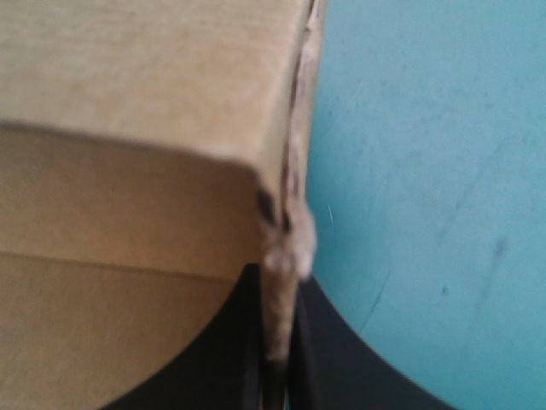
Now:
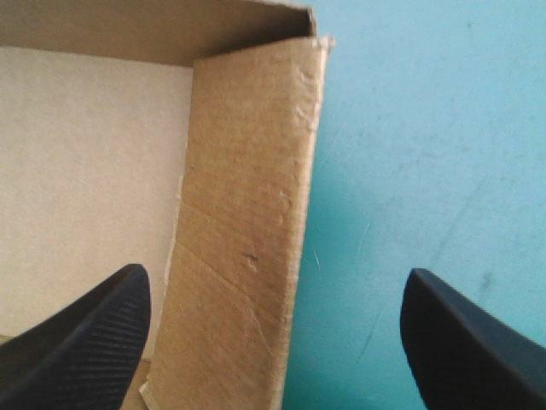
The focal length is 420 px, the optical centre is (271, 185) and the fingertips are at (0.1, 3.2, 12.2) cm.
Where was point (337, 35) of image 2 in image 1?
out of view
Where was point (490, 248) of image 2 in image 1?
[505, 212]
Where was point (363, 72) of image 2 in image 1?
[391, 16]
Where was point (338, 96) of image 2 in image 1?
[364, 40]
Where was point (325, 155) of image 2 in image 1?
[346, 103]
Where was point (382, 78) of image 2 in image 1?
[410, 24]
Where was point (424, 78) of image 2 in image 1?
[453, 26]
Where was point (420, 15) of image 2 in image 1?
out of view
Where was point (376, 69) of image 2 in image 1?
[405, 14]
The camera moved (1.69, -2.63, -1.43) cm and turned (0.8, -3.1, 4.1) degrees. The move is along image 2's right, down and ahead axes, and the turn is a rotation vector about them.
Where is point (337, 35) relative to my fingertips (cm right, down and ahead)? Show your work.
Same point in image 1: out of view, so can't triangulate
Estimated depth ≈ 22.9 cm
Right of the camera = (x − centre x) × depth / focal length = (337 − 271) × 22.9 / 420 = 3.6 cm
Down from the camera = (y − centre y) × depth / focal length = (35 − 185) × 22.9 / 420 = -8.2 cm
From the fingertips = (right, down, depth) − fingertips = (3.6, -8.2, 22.9) − (0.1, 3.2, 12.2) = (3.5, -11.4, 10.7) cm
Would the fingertips close on that exact spot? no
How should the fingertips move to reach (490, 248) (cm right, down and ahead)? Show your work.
Same point in image 1: (505, 212)
Lens distortion: small
Corrected for the turn = (505, 212) rotated by (-0.8, 3.1, -4.1) degrees = (538, 201)
Parallax in x = 538 − 490 = 48 px
Pixels from centre = 538 − 271 = 267 px
Depth = (focal length × move right − pixels from centre × move ahead) / parallax = (420 × 1.69 − 267 × (-1.43)) / 48 = (709.8 − (-381.81)) / 48 = 1091.61 / 48 = 22.7 cm
Right of the camera ≈ 11.6 cm
Down from the camera ≈ 3.4 cm
From the fingertips = (right, down, depth) − fingertips = (11.6, 3.4, 22.7) − (0.1, 3.2, 12.2) = (11.5, 0.2, 10.5) cm
Would the fingertips close on that exact spot? no
